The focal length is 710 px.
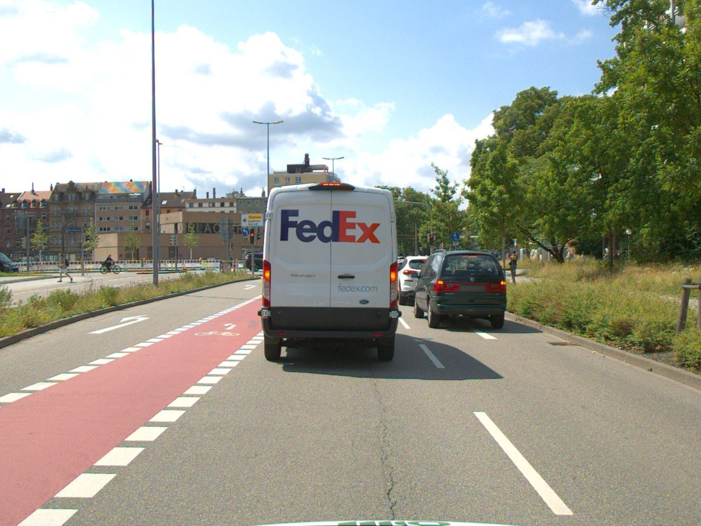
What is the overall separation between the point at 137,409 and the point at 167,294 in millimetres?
19717

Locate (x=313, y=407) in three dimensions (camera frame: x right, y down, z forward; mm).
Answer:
(-388, 1443, 7435)

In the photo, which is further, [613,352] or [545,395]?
[613,352]

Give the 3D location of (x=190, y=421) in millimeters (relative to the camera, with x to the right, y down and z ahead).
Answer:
(-1491, 1412, 6617)

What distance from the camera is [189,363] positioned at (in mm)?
10397

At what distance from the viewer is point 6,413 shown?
6910 mm

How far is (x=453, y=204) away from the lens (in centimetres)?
3681

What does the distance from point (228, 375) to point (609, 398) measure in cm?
472

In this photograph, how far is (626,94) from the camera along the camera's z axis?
34.3ft

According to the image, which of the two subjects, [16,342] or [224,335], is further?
[224,335]

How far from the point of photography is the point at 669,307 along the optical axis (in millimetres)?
12267

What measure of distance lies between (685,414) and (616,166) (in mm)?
27533

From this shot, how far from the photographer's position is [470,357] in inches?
447

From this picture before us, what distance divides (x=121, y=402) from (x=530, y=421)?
426cm

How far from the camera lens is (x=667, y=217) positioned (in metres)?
31.3

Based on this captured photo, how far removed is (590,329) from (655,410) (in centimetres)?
654

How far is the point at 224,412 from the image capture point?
7165mm

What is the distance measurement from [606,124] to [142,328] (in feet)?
83.8

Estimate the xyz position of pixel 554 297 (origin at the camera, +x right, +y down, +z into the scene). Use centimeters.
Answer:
(458, 73, 1588)

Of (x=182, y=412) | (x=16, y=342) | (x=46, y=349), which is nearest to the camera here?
(x=182, y=412)

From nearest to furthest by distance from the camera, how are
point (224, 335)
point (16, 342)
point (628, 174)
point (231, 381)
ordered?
point (231, 381)
point (16, 342)
point (224, 335)
point (628, 174)

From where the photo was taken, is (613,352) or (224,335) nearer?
(613,352)

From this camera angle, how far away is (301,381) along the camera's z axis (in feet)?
29.5
